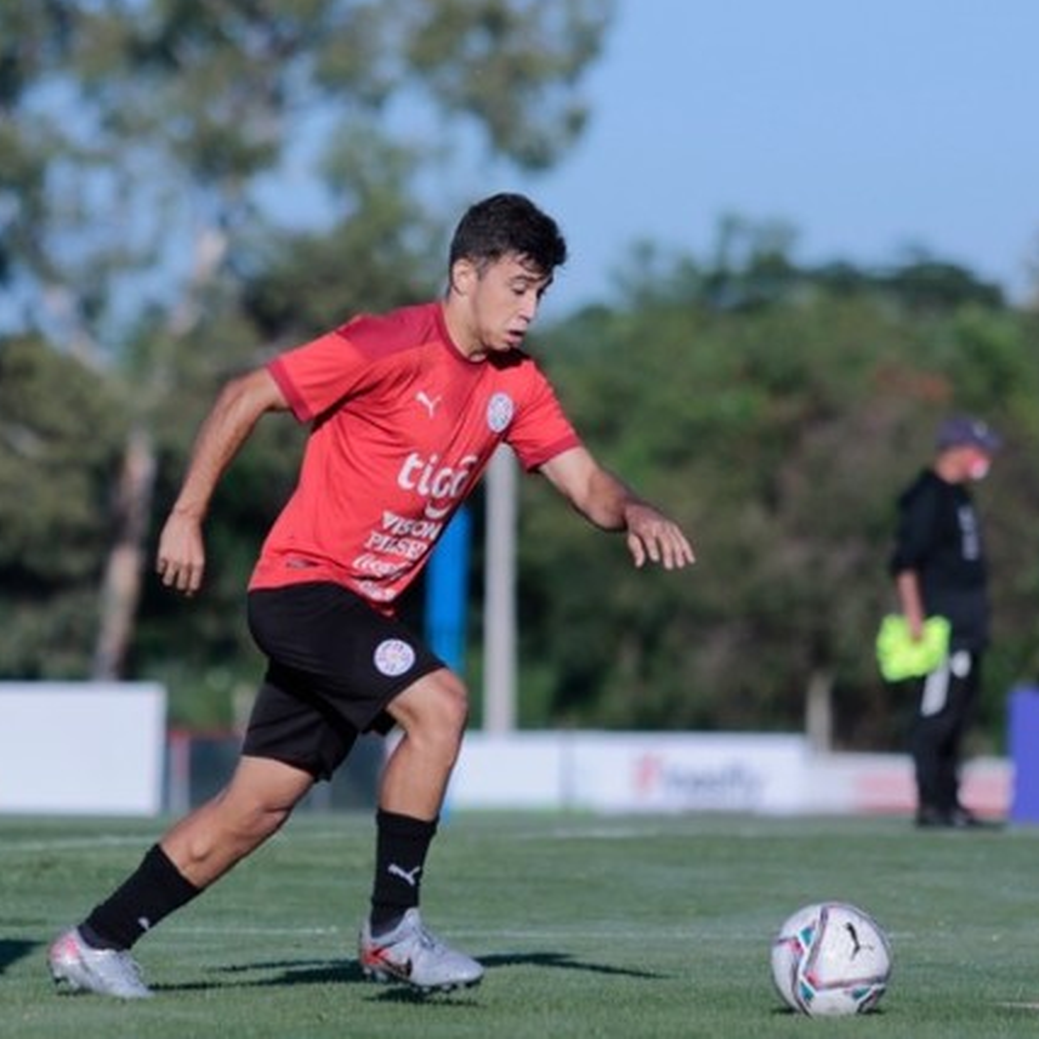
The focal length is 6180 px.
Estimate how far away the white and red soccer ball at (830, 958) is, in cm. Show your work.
Endpoints: (769, 958), (891, 958)
Real size ≈ 29.5 cm
Size in pixels = 891 - 769 = 122 px
Distance = focal length · real size / size in pixels = 6180 · 29.5 / 122 = 1494.3 cm
